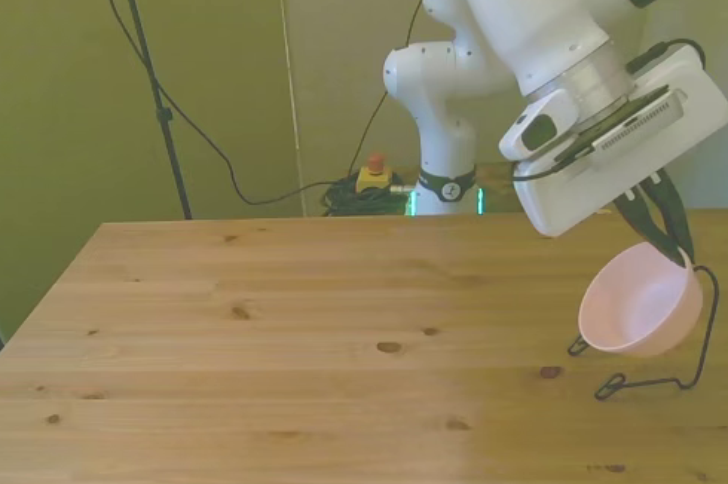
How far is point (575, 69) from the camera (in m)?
0.50
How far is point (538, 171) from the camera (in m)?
0.54
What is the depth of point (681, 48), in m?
0.53
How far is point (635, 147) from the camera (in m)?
0.53
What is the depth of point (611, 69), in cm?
50.0
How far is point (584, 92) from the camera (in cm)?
50.2
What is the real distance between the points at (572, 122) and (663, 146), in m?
0.09
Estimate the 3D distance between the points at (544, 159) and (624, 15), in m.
0.17
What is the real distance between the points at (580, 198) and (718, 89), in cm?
14.9
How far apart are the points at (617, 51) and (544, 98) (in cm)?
7.2
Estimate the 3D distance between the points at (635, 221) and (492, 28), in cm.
22.5
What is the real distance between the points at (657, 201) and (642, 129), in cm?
6.8
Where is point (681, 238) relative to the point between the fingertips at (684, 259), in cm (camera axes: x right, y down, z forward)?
-1.1, -1.9, -1.4
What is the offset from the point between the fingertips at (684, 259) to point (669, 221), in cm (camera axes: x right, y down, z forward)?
-2.3, -3.5, -1.7
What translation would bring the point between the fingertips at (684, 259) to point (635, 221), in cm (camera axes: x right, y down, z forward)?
-5.0, -3.5, -0.5
